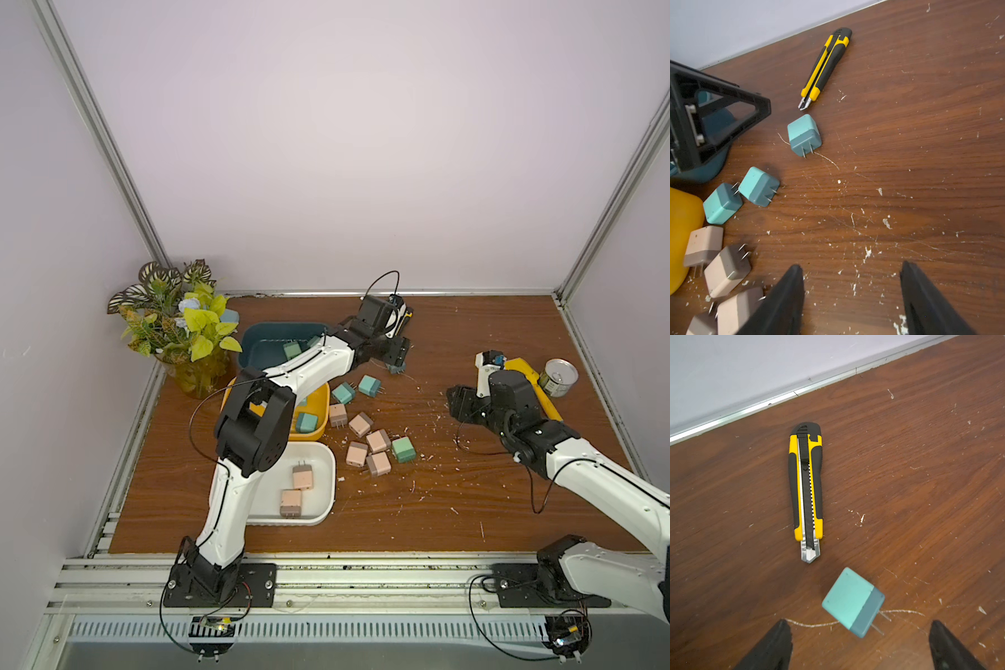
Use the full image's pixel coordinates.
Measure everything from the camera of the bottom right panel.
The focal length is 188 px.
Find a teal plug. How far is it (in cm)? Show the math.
Location: (850, 600)
Endpoints: (832, 587), (875, 617)
Apparent span = √((875 - 832)² + (617 - 587)²) = 52 px
True span ≈ 4.5 cm
Depth = focal length · true span / apparent span = 188 · 4.5 / 52 = 16.3 cm
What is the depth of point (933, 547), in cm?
22.0
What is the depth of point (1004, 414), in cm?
30.9
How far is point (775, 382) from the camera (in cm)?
27.6
